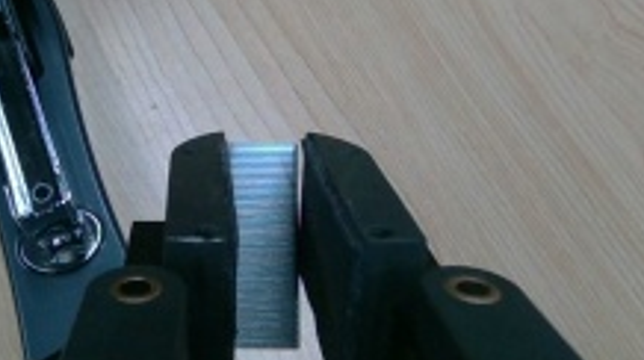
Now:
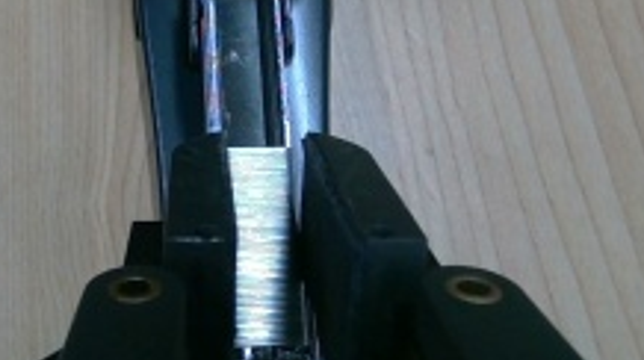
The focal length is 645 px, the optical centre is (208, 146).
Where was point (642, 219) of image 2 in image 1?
[288, 106]
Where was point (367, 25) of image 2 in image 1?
[98, 44]
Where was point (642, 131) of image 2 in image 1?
[277, 58]
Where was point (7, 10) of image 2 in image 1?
out of view
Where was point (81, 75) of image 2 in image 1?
out of view
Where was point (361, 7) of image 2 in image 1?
[92, 35]
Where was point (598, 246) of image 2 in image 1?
[266, 129]
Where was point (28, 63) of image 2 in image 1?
out of view
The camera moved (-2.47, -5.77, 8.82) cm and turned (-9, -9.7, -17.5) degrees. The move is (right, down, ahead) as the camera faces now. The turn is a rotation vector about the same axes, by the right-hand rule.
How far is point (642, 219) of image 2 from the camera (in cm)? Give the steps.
Same point in image 1: (288, 106)
Lens distortion: small
With the camera's turn undone = (288, 106) rotated by (9, 9.7, 17.5) degrees = (429, 45)
Parallax in x = 429 - 642 = -213 px
Pixels from centre = 429 - 208 = 221 px
Depth = (focal length * move right - pixels from centre * move ahead) / parallax = (645 * (-2.47) - 221 * 8.82) / (-213) = (-1593.15 - 1949.22) / (-213) = -3542.37 / (-213) = 16.6 cm
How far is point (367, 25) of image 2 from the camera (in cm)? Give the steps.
Same point in image 1: (98, 44)
Lens distortion: small
With the camera's turn undone = (98, 44) rotated by (9, 9.7, 17.5) degrees = (257, -73)
Parallax in x = 257 - 367 = -110 px
Pixels from centre = 257 - 208 = 49 px
Depth = (focal length * move right - pixels from centre * move ahead) / parallax = (645 * (-2.47) - 49 * 8.82) / (-110) = (-1593.15 - 432.18) / (-110) = -2025.33 / (-110) = 18.4 cm
